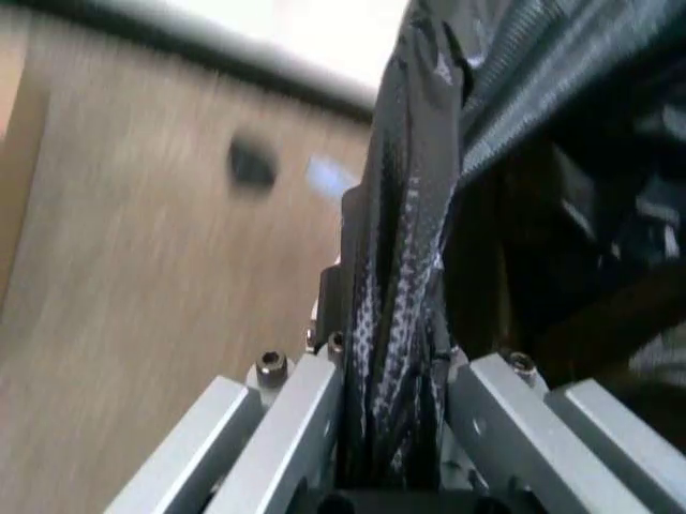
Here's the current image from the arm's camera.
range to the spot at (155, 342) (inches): 13
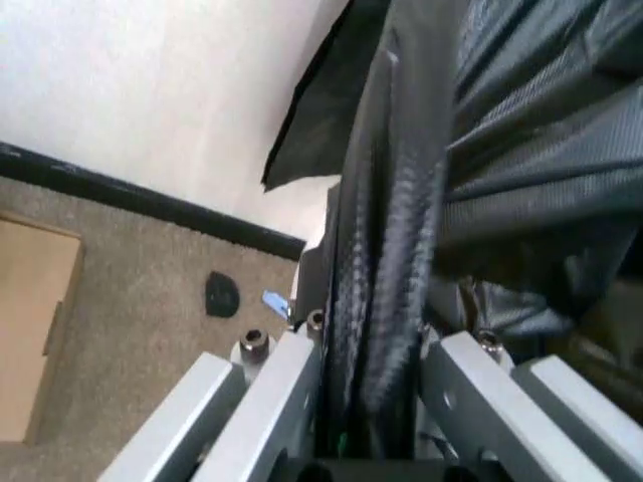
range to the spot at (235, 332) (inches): 22
